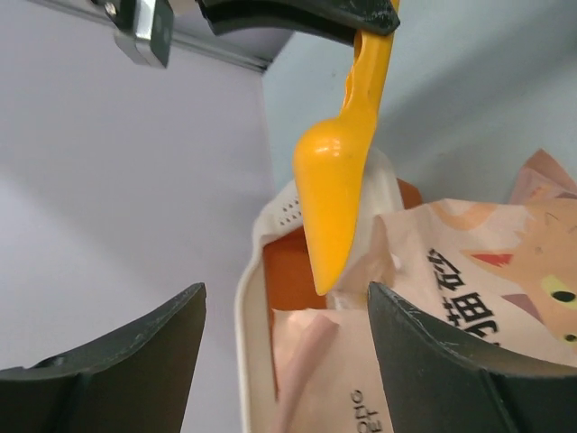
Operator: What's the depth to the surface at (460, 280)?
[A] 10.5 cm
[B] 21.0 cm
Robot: [B] 21.0 cm
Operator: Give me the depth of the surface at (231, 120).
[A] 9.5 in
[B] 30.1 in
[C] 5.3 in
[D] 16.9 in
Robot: [B] 30.1 in
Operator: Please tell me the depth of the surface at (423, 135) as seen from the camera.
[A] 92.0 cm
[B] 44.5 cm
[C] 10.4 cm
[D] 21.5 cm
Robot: [B] 44.5 cm
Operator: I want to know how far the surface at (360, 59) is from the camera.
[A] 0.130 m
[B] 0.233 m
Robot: [B] 0.233 m
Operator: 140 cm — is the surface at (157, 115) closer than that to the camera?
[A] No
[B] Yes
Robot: [B] Yes
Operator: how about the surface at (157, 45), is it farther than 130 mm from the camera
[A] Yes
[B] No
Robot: [A] Yes
